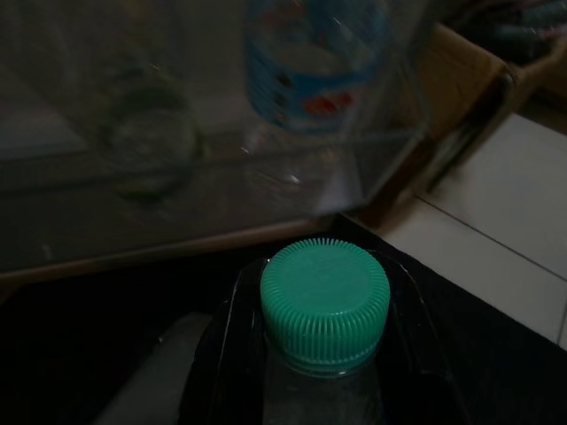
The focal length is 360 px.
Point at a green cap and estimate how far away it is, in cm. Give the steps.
Pixel: (325, 302)
Endpoints: (262, 308), (388, 308)
Apparent size = 388 − 262 = 126 px
Physical size ≈ 2.5 cm
Depth = focal length × physical size ÷ apparent size = 360 × 2.5 ÷ 126 = 7.1 cm
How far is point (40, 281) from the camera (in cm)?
27.9
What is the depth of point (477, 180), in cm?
35.6
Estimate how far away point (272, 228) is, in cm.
30.9
